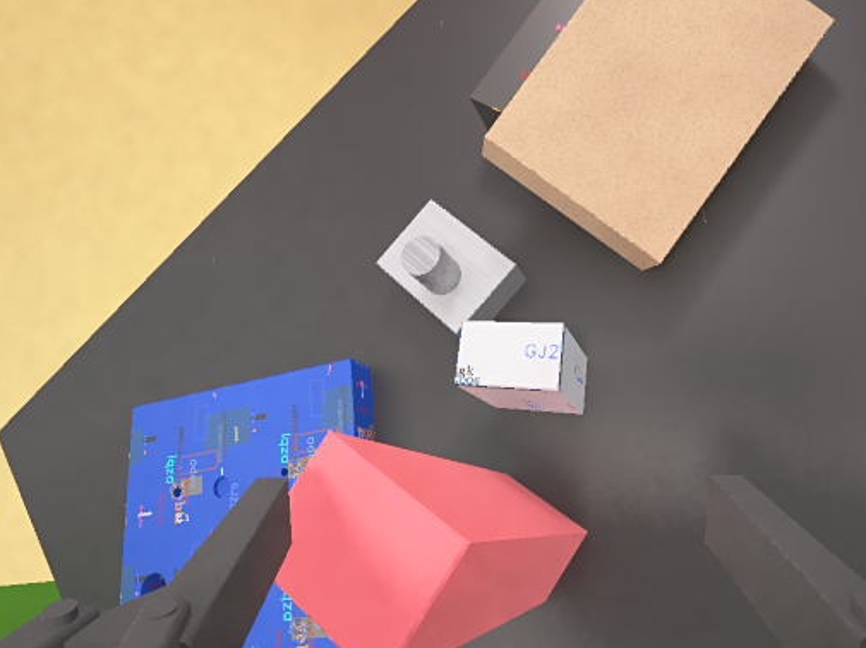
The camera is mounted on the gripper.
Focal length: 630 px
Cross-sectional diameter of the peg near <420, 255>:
0.021m
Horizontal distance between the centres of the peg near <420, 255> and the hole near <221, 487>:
0.169m
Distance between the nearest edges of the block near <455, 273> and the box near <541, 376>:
0.018m
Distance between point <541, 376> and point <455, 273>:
0.088m
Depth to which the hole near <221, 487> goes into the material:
0.003m
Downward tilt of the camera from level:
62°
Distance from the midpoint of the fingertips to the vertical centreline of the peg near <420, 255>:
0.142m
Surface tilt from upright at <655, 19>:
64°
